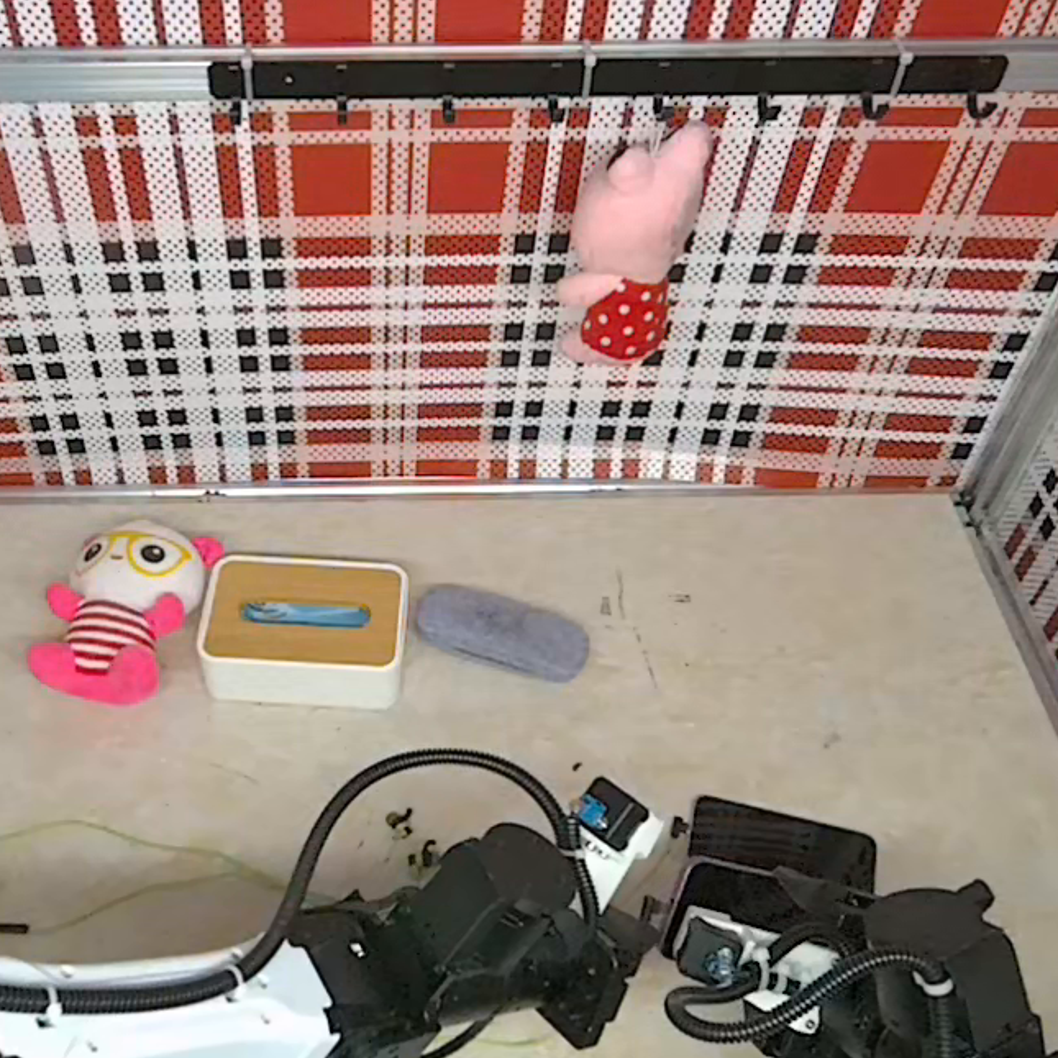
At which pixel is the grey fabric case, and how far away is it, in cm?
(460, 620), 108.9 cm
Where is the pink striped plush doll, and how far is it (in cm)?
(135, 583), 108.1 cm
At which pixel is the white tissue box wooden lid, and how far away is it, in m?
(300, 632), 1.053 m
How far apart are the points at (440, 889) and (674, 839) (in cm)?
43.2
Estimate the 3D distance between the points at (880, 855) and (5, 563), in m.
0.84
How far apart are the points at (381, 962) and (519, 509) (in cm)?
73.0
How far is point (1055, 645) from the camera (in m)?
1.17
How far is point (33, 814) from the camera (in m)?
1.01
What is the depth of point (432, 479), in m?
1.29
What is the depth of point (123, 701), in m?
1.06
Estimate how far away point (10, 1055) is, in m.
0.46
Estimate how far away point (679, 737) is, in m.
1.05
